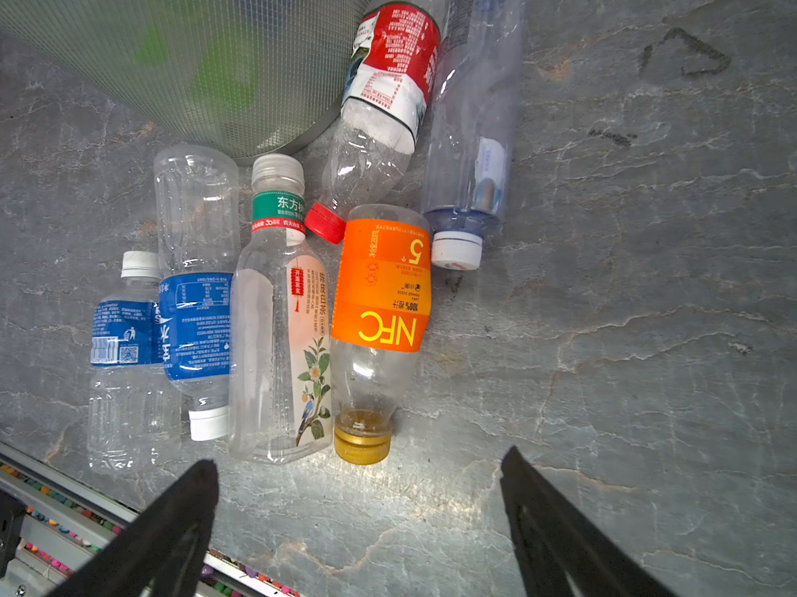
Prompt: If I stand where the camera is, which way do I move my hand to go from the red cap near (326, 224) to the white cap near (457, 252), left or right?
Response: right

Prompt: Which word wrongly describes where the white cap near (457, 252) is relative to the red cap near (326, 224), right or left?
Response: left

